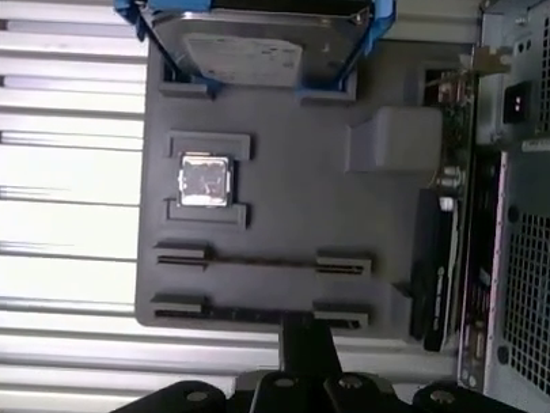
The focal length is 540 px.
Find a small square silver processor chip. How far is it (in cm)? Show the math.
Pixel: (205, 174)
Opposite edges: (178, 180), (230, 180)
Apparent size = 230 - 178 = 52 px
Physical size ≈ 3.4 cm
Distance = focal length * physical size / apparent size = 540 * 3.4 / 52 = 35.3 cm
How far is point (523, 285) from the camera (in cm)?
29.2
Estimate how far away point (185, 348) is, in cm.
37.9
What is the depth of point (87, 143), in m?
0.376
